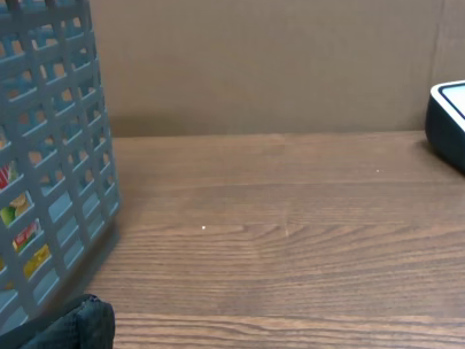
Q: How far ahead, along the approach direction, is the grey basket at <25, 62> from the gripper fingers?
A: 0.175m
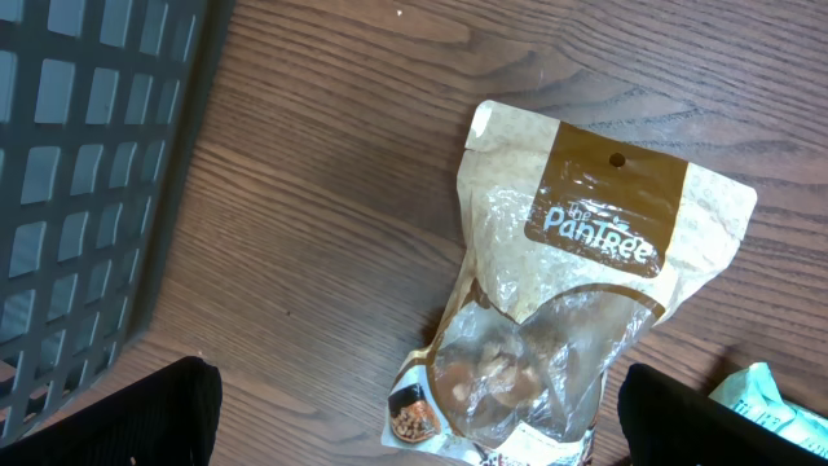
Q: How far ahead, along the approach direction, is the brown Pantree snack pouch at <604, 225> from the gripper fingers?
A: 0.122m
